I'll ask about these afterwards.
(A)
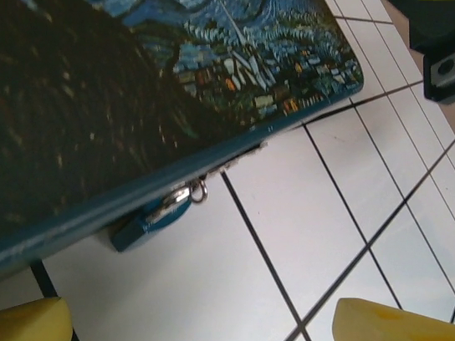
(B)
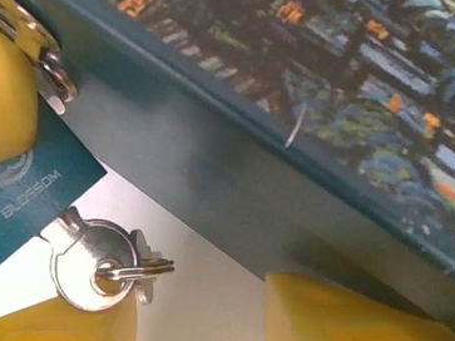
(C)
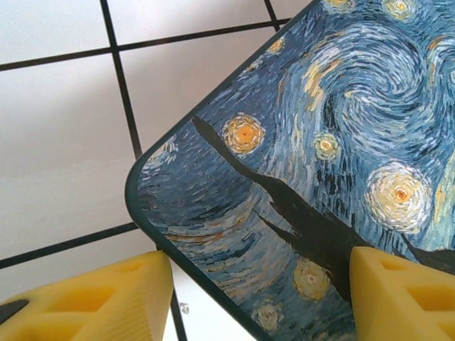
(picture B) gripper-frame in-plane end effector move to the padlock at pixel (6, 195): left by 2.8 cm; up by 3.1 cm
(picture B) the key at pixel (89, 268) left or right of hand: left
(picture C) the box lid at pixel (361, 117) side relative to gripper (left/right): right
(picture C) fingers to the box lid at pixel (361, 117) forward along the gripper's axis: 3.2 cm
